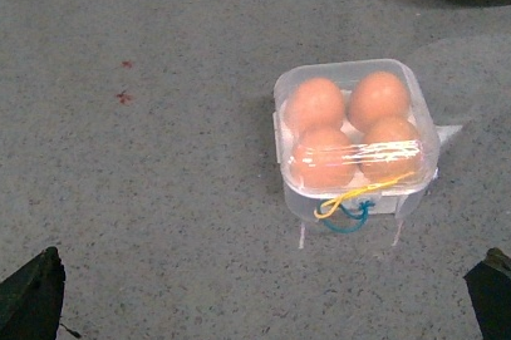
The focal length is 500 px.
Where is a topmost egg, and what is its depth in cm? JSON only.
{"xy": [379, 97], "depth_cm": 33.6}
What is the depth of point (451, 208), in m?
0.341
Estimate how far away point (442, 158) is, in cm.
37.1
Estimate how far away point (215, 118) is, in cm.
41.7
